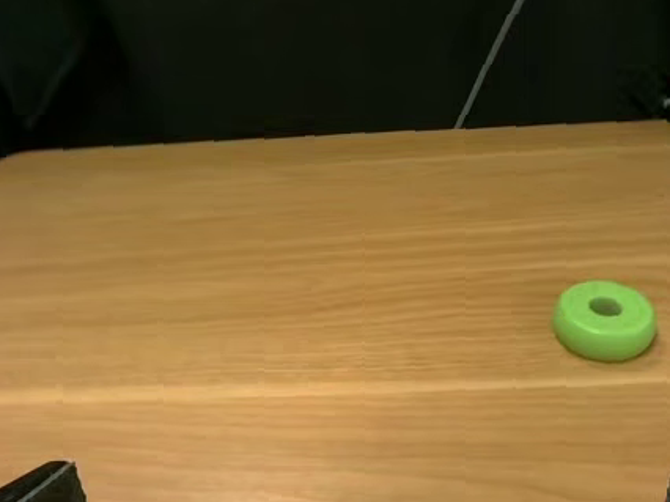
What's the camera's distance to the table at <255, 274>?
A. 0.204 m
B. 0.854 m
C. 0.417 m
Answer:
C.
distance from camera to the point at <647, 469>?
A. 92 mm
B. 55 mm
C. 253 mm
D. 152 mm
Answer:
C.
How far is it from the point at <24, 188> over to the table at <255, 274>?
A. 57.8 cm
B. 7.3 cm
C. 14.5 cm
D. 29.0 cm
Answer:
D.
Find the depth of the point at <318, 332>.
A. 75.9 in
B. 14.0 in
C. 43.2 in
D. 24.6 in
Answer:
B.
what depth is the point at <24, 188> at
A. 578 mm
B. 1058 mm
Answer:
A.
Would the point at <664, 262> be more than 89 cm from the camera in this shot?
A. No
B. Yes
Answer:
A.
